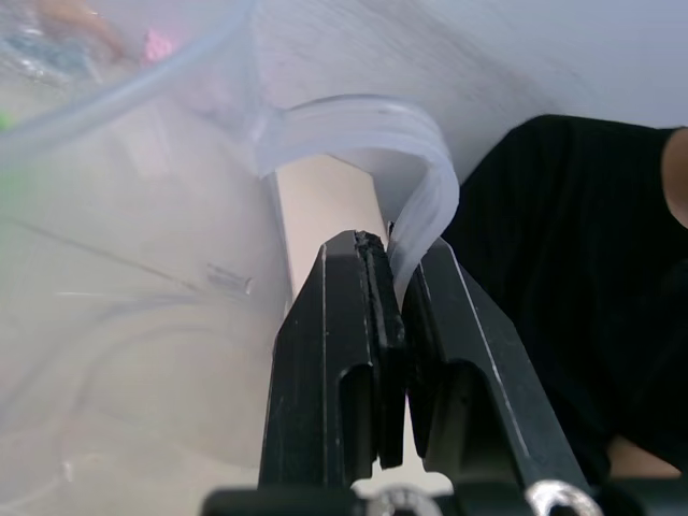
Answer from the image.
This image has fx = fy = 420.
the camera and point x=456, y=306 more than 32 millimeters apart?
yes

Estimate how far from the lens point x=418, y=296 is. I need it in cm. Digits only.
6.6

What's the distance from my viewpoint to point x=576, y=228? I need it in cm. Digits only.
55.5

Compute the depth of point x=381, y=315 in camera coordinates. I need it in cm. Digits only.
6.4

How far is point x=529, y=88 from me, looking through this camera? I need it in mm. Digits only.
647

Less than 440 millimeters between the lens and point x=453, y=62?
no

